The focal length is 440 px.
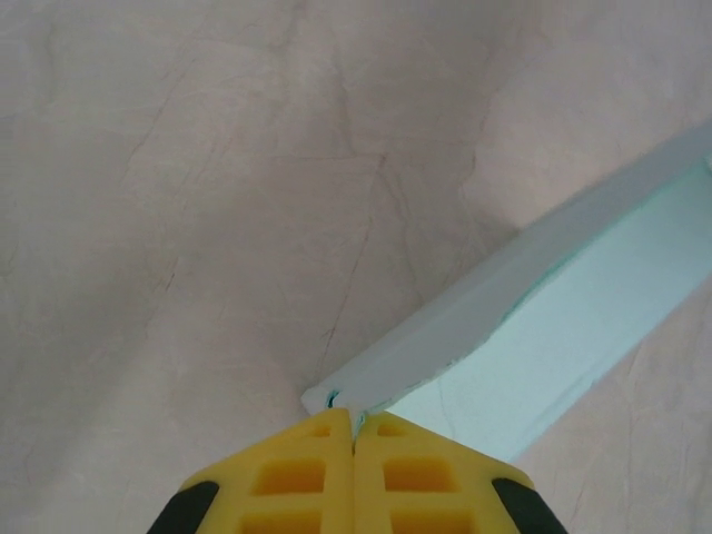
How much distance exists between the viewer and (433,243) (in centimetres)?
23.6

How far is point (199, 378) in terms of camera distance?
19.9 centimetres

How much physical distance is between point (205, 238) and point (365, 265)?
8.0cm

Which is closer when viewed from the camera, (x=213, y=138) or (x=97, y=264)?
(x=97, y=264)

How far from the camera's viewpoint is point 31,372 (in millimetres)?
184

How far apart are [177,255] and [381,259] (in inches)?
3.93

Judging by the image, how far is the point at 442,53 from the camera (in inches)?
10.13

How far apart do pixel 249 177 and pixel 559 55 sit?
0.700 feet

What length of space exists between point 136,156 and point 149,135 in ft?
0.04

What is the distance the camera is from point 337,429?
0.262 feet

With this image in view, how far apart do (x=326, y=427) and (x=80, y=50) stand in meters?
0.23

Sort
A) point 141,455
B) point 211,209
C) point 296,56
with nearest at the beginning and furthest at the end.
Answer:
point 141,455 → point 211,209 → point 296,56

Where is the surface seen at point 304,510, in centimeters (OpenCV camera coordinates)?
(-0.6, 3.2, 5.8)

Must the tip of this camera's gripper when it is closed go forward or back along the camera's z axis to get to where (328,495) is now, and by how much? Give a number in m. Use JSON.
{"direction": "back", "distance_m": 0.032}

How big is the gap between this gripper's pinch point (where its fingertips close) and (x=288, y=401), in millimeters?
120

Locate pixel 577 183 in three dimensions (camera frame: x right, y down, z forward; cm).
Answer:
(13.9, -5.2, 26.4)

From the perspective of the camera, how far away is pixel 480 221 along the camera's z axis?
0.24m

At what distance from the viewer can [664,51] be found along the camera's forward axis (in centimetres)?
29.8

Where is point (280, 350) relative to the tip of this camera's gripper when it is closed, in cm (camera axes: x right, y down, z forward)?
(-3.4, 0.4, 11.6)

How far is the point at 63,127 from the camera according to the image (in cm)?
20.3

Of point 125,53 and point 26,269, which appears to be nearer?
point 26,269

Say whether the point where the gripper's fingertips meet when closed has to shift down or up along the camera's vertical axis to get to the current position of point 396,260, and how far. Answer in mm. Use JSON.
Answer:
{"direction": "up", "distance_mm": 39}

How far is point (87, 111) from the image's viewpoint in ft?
0.68

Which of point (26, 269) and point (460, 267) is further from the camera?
point (460, 267)

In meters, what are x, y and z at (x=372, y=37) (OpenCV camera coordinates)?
(0.013, -0.132, 0.248)

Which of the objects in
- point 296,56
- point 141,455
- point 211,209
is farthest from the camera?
point 296,56

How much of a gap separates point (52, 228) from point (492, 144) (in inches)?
9.13
